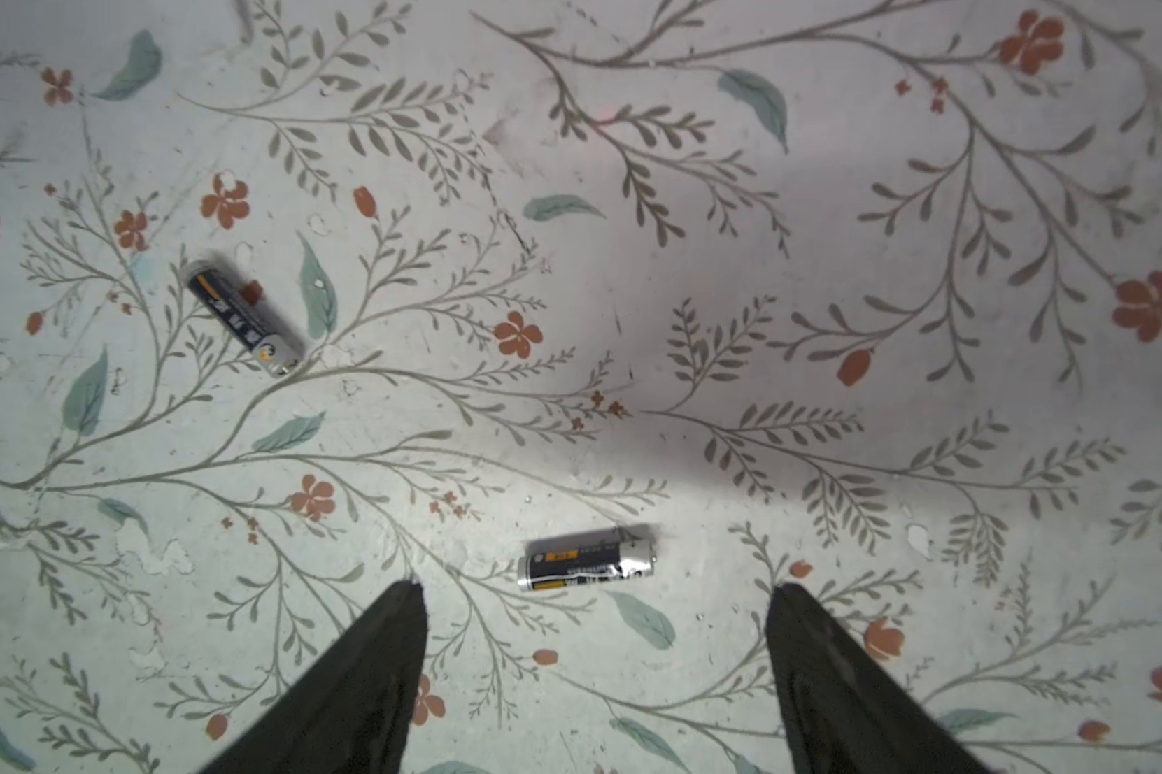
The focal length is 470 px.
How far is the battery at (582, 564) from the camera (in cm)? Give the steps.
Real size ≈ 4.4 cm
Endpoints: (518, 573), (654, 555)
Size in the image = √((654 − 518)² + (573 − 555)²) = 137 px
Depth = focal length × real size ÷ size in the image = 470 × 4.4 ÷ 137 = 15.1 cm
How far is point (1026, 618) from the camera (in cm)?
14.0
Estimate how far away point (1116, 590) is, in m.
0.137
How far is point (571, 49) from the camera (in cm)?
13.9
